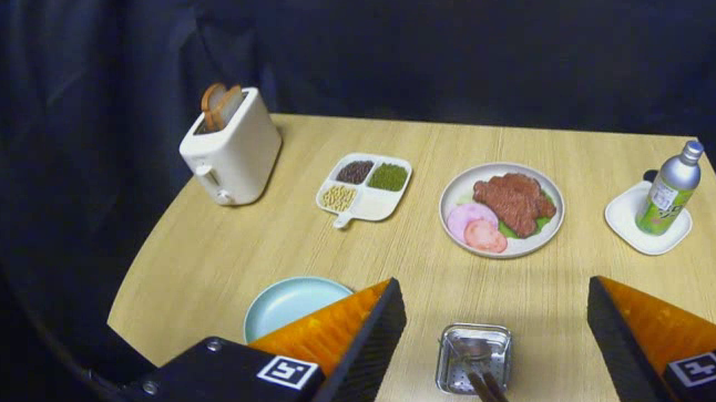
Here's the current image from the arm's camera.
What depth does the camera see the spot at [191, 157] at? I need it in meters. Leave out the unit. 0.637
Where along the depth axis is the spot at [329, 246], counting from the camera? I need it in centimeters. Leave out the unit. 60.9
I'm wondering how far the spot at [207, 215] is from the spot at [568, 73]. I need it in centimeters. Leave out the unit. 82.2
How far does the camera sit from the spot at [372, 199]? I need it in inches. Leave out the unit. 25.1
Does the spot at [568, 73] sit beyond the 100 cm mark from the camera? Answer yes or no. No
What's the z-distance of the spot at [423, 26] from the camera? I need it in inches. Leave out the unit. 25.5
